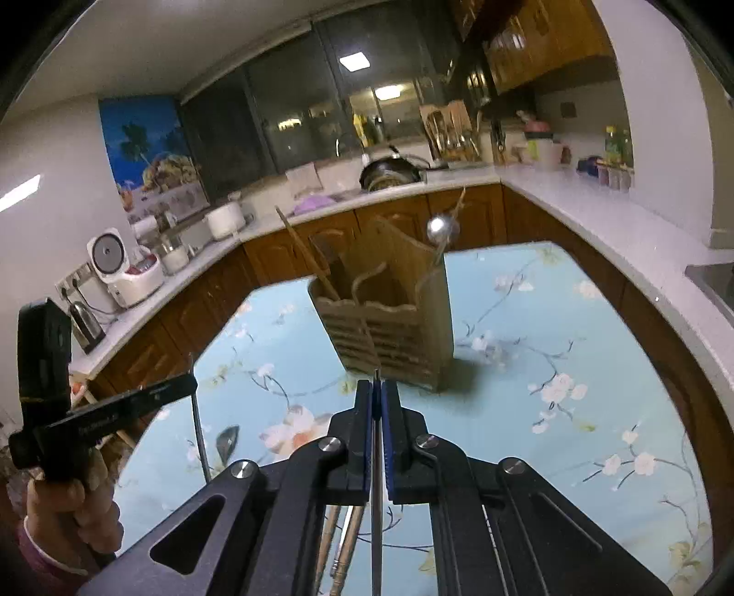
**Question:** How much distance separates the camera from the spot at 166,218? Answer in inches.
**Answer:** It's about 58.2 inches away.

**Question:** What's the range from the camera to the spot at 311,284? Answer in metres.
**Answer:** About 0.331 metres.

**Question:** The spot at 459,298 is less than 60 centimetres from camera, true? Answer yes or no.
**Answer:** yes

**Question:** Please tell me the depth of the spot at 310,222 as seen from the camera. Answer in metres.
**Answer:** About 1.364 metres from the camera.

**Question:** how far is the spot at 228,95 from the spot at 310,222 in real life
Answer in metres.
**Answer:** Just about 1.544 metres.

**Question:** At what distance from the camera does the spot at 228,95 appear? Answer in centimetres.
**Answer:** Somewhere near 153.8 centimetres.

